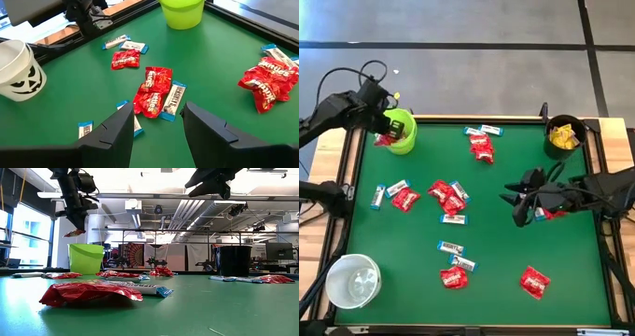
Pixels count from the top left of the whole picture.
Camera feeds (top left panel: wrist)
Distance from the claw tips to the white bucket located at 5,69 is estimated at 43.4 centimeters.
